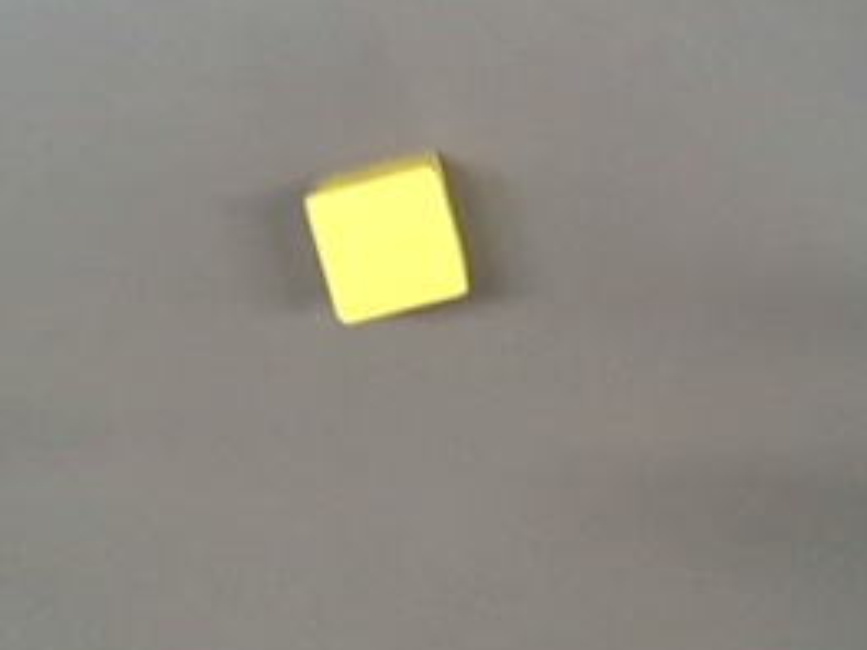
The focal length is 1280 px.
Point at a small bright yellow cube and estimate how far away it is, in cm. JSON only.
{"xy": [390, 245], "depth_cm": 47.0}
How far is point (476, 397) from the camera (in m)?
0.532
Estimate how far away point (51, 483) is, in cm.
54.9
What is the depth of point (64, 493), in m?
0.550
